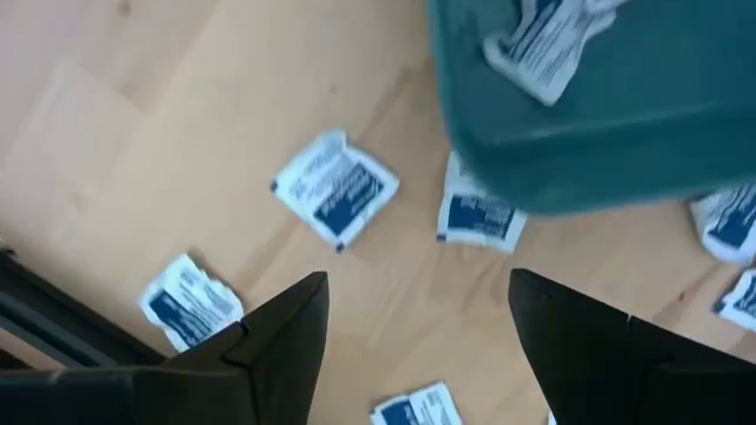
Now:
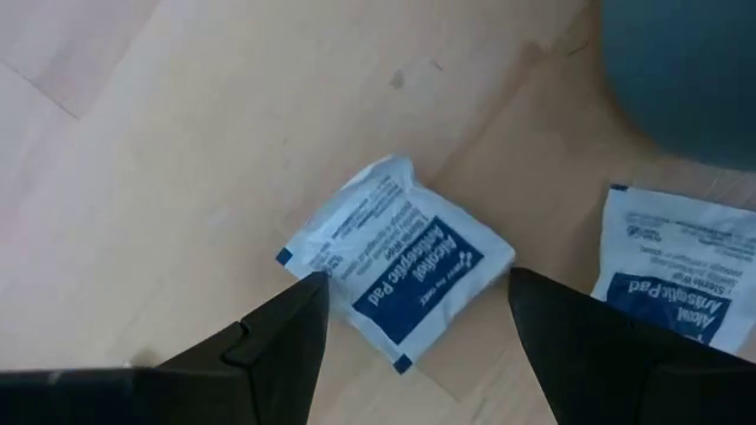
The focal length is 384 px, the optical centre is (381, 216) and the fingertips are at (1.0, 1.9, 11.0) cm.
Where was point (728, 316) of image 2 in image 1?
[514, 217]
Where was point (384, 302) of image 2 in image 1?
[330, 213]
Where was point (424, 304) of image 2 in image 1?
[352, 213]
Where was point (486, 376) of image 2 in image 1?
[389, 254]
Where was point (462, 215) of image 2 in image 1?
[372, 162]
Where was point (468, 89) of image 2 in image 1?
[372, 92]
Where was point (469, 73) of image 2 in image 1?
[372, 84]
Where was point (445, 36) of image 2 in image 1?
[357, 63]
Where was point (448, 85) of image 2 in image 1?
[361, 90]
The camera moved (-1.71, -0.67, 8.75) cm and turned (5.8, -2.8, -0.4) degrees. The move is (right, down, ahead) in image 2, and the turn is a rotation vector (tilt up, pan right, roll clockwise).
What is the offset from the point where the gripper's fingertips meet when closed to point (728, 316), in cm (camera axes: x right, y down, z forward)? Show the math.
In image 1: (514, 217)
Lens distortion: small
Corrected for the turn = (514, 217) rotated by (-5.8, 2.8, 0.4) degrees = (536, 257)
Parallax in x = 536 - 728 = -192 px
Pixels from centre = 536 - 381 = 155 px
Depth = (focal length × move right - pixels from centre × move ahead) / parallax = (384 × (-1.71) - 155 × 8.75) / (-192) = (-656.64 - 1356.25) / (-192) = -2012.89 / (-192) = 10.5 cm
Right of the camera = (x - centre x) × depth / focal length = (728 - 381) × 10.5 / 384 = 9.5 cm
Down from the camera = (y - centre y) × depth / focal length = (316 - 216) × 10.5 / 384 = 2.7 cm
From the fingertips = (right, down, depth) - fingertips = (9.5, 2.7, 10.5) - (1.0, 1.9, 11.0) = (8.5, 0.8, -0.5) cm
Would closing now pinch that exact spot? no
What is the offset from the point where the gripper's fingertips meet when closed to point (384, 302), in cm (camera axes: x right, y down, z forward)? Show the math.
In image 1: (330, 213)
Lens distortion: small
Corrected for the turn = (330, 213) rotated by (-5.8, 2.8, 0.4) degrees = (349, 252)
Parallax in y = 252 - 302 = -50 px
Pixels from centre = 252 - 216 = 36 px
Depth = (focal length × move down - pixels from centre × move ahead) / parallax = (384 × (-0.67) - 36 × 8.75) / (-50) = (-257.28 - 315) / (-50) = -572.28 / (-50) = 11.4 cm
Right of the camera = (x - centre x) × depth / focal length = (384 - 381) × 11.4 / 384 = 0.1 cm
Down from the camera = (y - centre y) × depth / focal length = (302 - 216) × 11.4 / 384 = 2.6 cm
From the fingertips = (right, down, depth) - fingertips = (0.1, 2.6, 11.4) - (1.0, 1.9, 11.0) = (-0.9, 0.7, 0.4) cm
Would closing now pinch that exact spot? yes
